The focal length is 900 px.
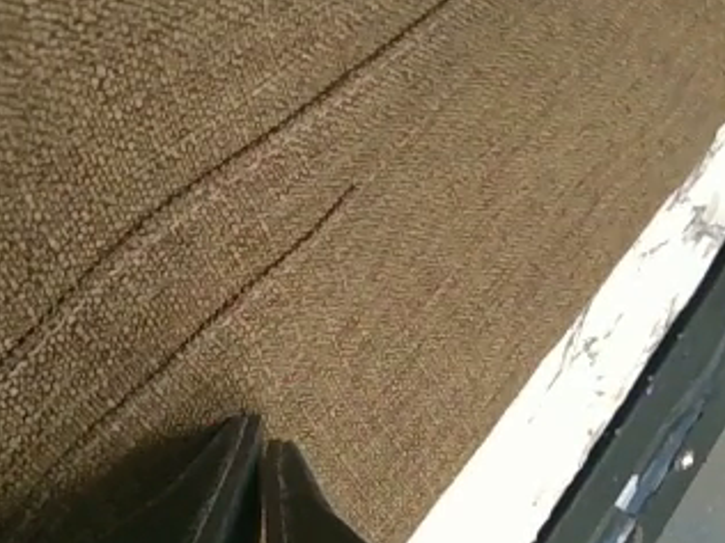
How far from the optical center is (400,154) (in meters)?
0.151

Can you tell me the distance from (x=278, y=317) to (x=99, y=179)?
43 mm

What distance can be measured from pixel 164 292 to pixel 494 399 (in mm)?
106

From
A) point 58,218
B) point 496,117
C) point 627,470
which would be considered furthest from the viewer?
point 627,470

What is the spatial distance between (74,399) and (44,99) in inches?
1.50

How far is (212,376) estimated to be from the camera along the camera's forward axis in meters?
0.132

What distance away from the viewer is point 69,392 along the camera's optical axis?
0.110m

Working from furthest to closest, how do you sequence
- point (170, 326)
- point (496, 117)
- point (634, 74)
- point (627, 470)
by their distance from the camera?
point (627, 470) > point (634, 74) > point (496, 117) > point (170, 326)

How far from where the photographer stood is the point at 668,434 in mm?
384

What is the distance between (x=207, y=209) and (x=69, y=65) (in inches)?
1.15

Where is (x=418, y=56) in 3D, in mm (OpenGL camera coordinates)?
(9, 34, -146)

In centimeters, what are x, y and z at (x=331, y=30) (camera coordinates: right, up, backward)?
(-0.5, 3.4, -12.9)

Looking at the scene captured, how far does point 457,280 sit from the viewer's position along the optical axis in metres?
0.177

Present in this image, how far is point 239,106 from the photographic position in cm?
11.9

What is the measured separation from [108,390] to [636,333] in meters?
0.225

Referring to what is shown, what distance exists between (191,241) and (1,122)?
3.3 cm

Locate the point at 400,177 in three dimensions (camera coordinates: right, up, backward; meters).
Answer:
(0.006, 0.015, -0.153)

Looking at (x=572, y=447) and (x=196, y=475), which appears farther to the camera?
(x=572, y=447)

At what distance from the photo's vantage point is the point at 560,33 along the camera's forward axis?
18.0cm

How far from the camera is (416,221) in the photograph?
16.1 centimetres

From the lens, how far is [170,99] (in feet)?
0.360

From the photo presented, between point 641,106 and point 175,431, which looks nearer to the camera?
point 175,431

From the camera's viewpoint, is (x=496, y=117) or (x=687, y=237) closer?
(x=496, y=117)
